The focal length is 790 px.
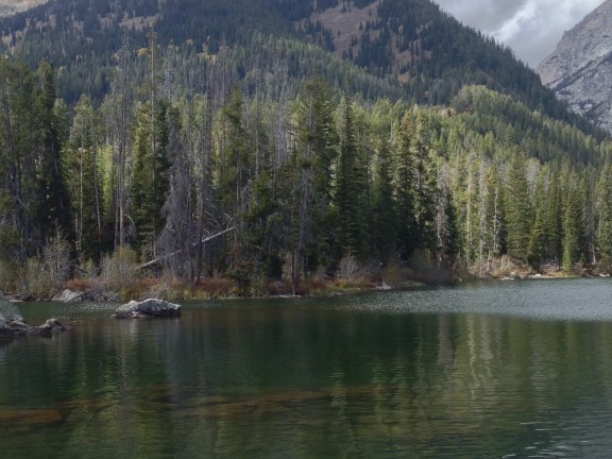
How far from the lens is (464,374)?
1137 inches

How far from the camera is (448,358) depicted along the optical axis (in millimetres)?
33049

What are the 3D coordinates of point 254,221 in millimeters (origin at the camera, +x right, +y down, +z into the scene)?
(-5110, -759, 77428)

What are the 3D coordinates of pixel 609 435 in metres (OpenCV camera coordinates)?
(7.18, 4.91, 19.43)

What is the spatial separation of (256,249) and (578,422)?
58.3 metres

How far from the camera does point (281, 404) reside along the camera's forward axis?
76.0 feet

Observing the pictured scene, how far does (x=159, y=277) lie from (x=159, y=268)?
8.15 ft

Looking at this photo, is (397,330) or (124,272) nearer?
(397,330)

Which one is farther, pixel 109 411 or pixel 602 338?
pixel 602 338

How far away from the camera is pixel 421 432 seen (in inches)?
769

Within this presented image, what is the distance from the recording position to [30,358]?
34.7m

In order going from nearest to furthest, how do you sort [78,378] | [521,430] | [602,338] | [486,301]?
[521,430], [78,378], [602,338], [486,301]

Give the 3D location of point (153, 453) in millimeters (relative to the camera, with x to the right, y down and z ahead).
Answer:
(-3419, 5026, 17342)

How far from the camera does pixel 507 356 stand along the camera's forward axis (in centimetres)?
3367

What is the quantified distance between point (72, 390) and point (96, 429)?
6613mm

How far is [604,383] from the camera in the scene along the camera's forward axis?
88.2 ft

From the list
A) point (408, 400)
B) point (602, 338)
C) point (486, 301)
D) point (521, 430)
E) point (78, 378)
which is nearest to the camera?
point (521, 430)

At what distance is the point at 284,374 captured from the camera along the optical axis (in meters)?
29.0

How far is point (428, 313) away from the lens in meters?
56.1

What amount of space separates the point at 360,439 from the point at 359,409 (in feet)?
12.0

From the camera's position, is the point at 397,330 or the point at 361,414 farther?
the point at 397,330

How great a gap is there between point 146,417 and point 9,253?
5770 cm

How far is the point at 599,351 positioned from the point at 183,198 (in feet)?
163
